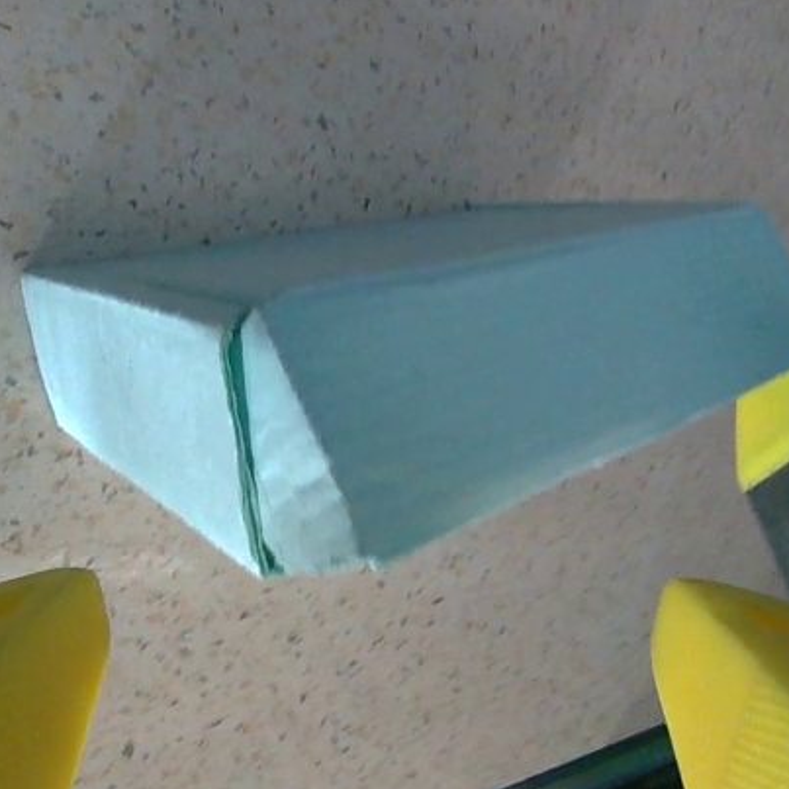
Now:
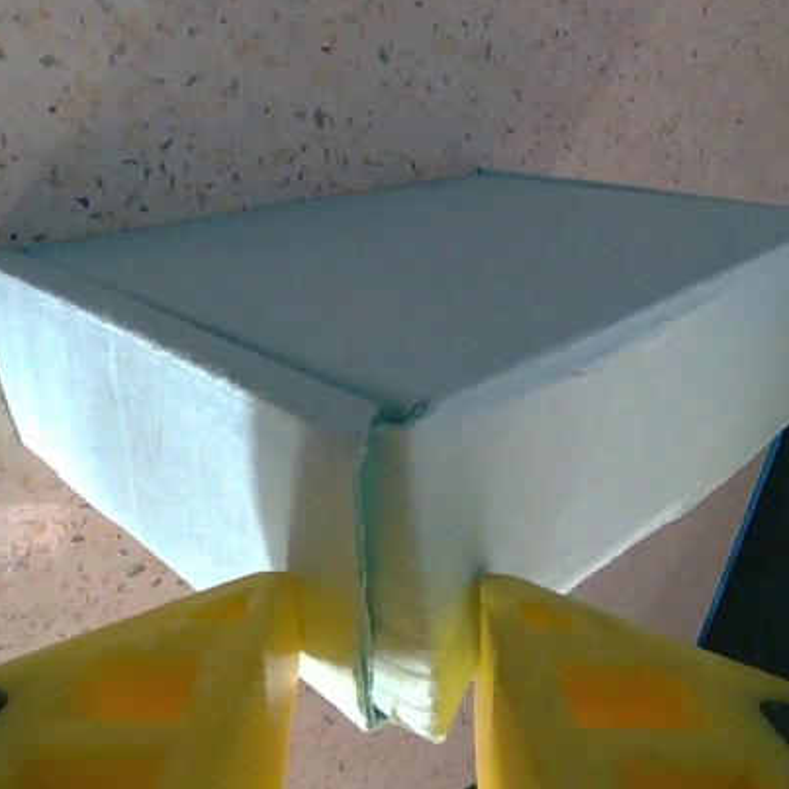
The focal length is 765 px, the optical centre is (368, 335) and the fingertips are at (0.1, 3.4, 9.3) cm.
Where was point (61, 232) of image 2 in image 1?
[117, 227]
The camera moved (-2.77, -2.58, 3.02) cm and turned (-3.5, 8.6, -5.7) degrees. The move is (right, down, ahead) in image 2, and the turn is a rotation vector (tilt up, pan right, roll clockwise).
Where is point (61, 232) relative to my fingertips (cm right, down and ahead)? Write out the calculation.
Match in image 1: (117, 227)
Lens distortion: small
Corrected for the turn = (117, 227) rotated by (3.5, -8.6, 5.7) degrees = (-6, 138)
Disparity in y = 138 - 232 = -94 px
Pixels from centre = 138 - 335 = -197 px
Depth = (focal length × move down - pixels from centre × move ahead) / disparity = (765 × (-2.58) - (-197) × 3.02) / (-94) = (-1973.7 - (-594.94)) / (-94) = -1378.76 / (-94) = 14.7 cm
Right of the camera = (x - centre x) × depth / focal length = (61 - 368) × 14.7 / 765 = -5.9 cm
Down from the camera = (y - centre y) × depth / focal length = (232 - 335) × 14.7 / 765 = -2.0 cm
From the fingertips = (right, down, depth) - fingertips = (-5.9, -2.0, 14.7) - (0.1, 3.4, 9.3) = (-6.0, -5.4, 5.4) cm
If I closed now, would that point be between the fingertips? no
